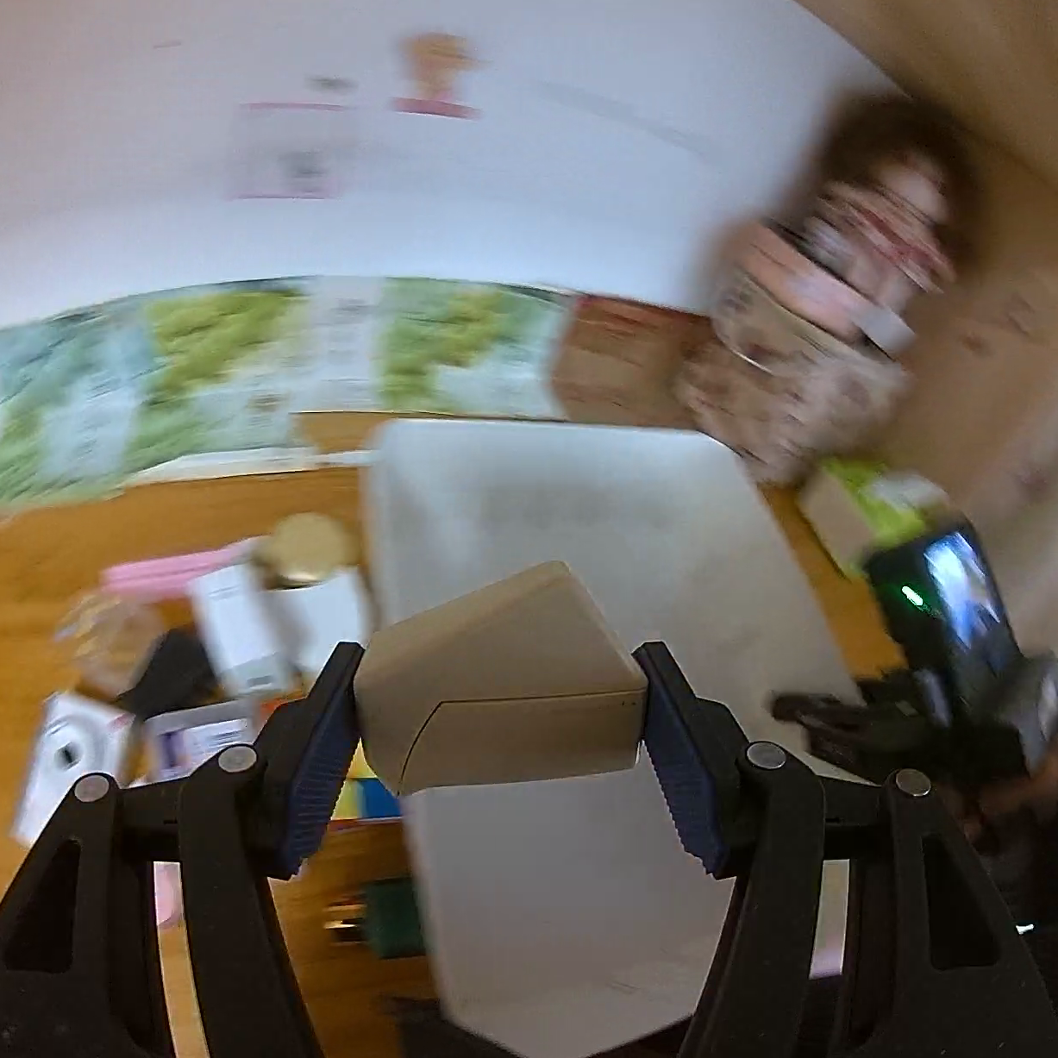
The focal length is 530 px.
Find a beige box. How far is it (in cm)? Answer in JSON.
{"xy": [496, 700], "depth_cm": 9.8}
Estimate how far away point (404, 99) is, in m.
0.259
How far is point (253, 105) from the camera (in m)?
0.230
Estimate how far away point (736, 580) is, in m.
0.338
